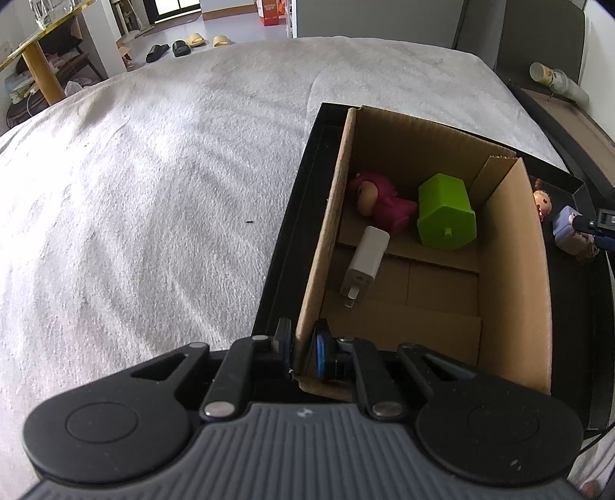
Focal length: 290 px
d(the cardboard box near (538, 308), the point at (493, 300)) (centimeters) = 4.8
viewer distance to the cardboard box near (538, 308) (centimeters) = 13.3
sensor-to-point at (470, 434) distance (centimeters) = 4.5
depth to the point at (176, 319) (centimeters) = 21.2
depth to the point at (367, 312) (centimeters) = 20.4
